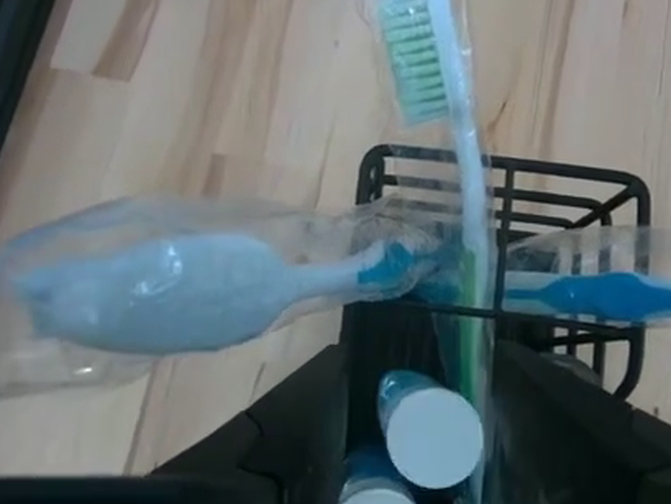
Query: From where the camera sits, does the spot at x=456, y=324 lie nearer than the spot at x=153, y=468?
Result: yes
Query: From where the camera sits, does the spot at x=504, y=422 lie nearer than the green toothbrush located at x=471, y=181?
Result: yes
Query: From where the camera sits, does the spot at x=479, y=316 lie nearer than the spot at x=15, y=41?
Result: yes
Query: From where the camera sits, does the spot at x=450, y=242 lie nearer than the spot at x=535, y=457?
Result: no
